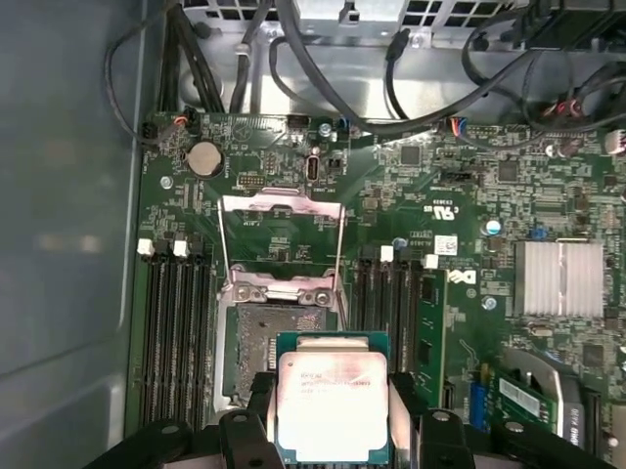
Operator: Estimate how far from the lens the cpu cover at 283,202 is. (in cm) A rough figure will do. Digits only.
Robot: 23
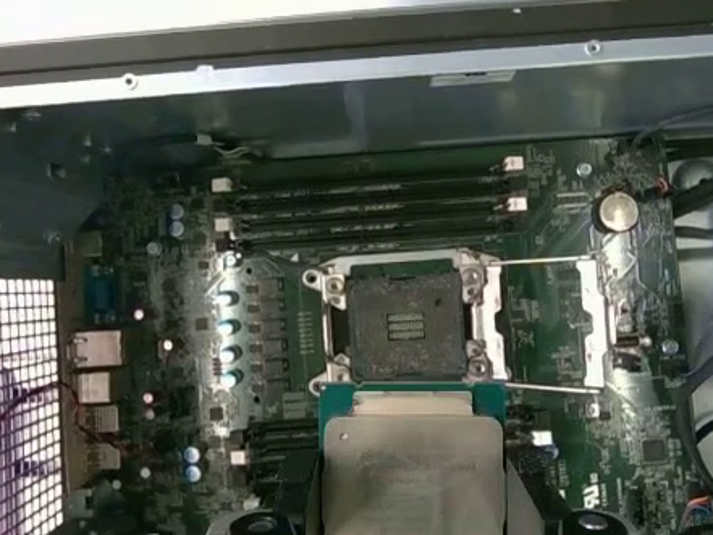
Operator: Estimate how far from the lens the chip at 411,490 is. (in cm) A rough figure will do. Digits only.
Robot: 16
